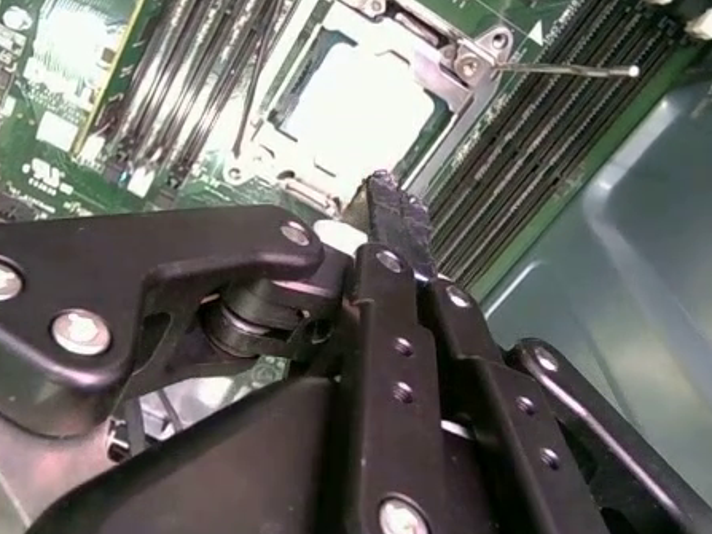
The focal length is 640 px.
Relative to the camera, the cpu @ <360, 109> sits at a depth of twenty-three centimetres.
Relative to the camera, the point at <233, 526> sits at a depth of six centimetres.
Relative to the camera, the point at <578, 45> sits at a depth of twenty-two centimetres.
Relative to the camera, the point at <622, 10> sits at a depth of twenty-one centimetres.
Relative to the camera, the point at <301, 330> sits at a depth of eleven centimetres.
Relative to the camera, the point at <365, 472> sits at a depth of seven centimetres.
